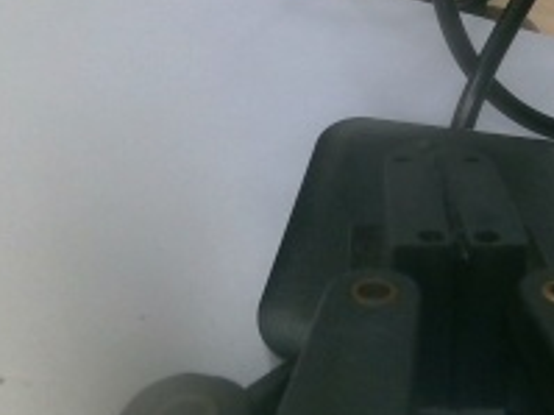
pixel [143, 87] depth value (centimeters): 24
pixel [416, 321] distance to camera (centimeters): 7
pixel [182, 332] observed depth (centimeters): 17
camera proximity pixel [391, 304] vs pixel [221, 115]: pixel [391, 304]
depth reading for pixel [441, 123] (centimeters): 21
